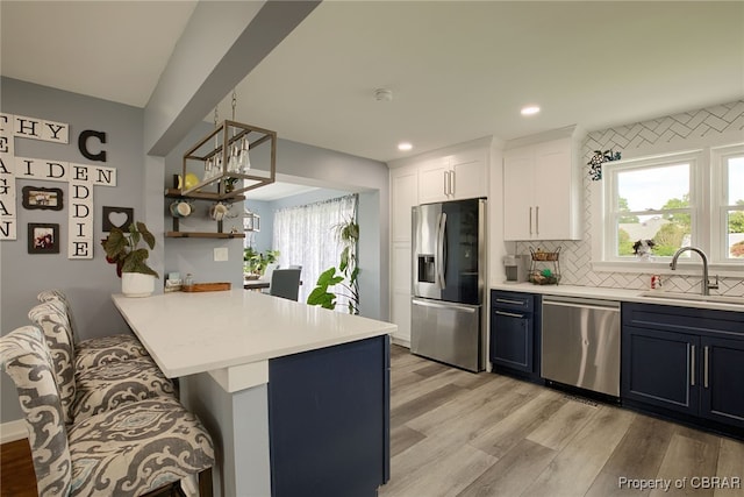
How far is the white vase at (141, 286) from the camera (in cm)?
241.8
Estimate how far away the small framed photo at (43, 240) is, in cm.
238.5
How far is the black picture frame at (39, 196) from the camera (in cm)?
238.1
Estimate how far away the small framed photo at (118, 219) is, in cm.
265.6
